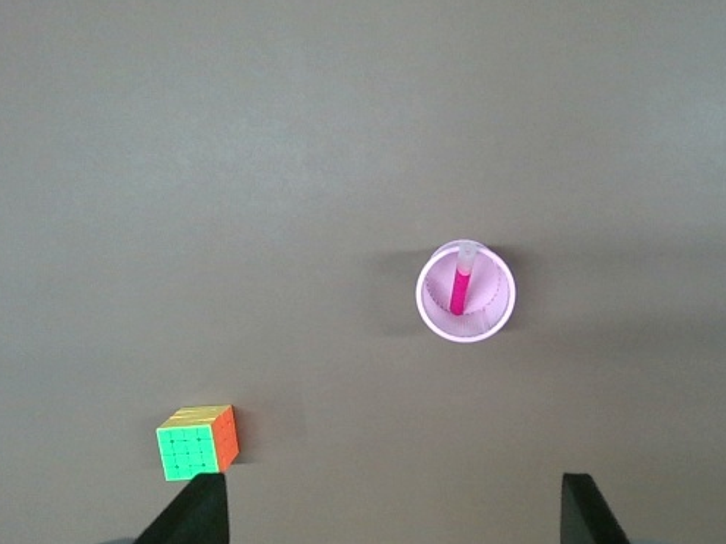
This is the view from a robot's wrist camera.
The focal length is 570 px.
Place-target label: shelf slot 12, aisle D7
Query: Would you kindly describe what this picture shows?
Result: A pale pink-purple cup holding a pink pen-like object and a puzzle cube with green, yellow and orange faces sit on a plain grey-brown surface, with two dark gripper fingers at the bottom edge.
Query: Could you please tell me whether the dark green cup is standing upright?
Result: It's upright, but pale pink-purple.
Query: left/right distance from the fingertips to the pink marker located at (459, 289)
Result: Roughly 38 mm to the right.
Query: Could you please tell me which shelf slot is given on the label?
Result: The label gives shelf slot 12.
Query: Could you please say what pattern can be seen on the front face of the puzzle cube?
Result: It has a grid of small squares separated by thin lines.
